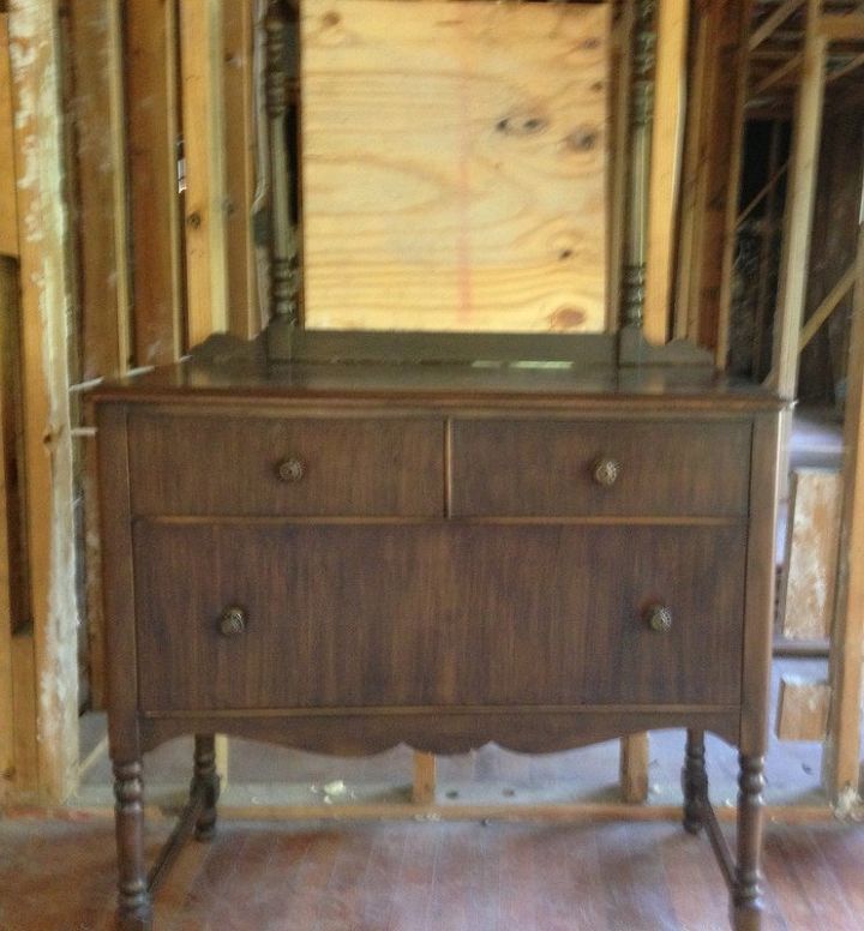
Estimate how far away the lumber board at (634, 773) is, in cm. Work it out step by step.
Edges: (634, 734), (634, 804)
Actual size ≈ 15.0 cm
Size in pixels = 804 - 734 = 70 px
Focal length ≈ 980 px
Distance from the camera = focal length × actual size / size in pixels = 980 × 15.0 / 70 = 210.0 cm
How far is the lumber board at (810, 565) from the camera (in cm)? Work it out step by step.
Edges: (819, 468), (802, 641)
Actual size ≈ 36.8 cm
Size in pixels = √((819 - 802)² + (641 - 468)²) = 174 px
Distance from the camera = focal length × actual size / size in pixels = 980 × 36.8 / 174 = 207.3 cm
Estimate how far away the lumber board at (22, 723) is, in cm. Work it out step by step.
Edges: (22, 634), (26, 793)
Actual size ≈ 33.8 cm
Size in pixels = √((26 - 22)² + (793 - 634)²) = 159 px
Distance from the camera = focal length × actual size / size in pixels = 980 × 33.8 / 159 = 208.3 cm
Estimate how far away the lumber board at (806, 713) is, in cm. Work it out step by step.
Edges: (802, 677), (802, 742)
Actual size ≈ 14.0 cm
Size in pixels = 742 - 677 = 65 px
Distance from the camera = focal length × actual size / size in pixels = 980 × 14.0 / 65 = 211.1 cm
